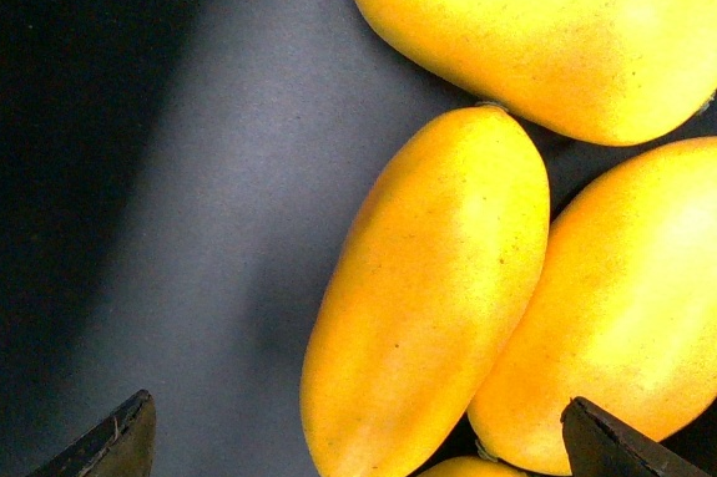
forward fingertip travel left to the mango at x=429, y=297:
3.0 centimetres.
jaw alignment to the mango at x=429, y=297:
Right by 1.9 centimetres, up by 1.0 centimetres.
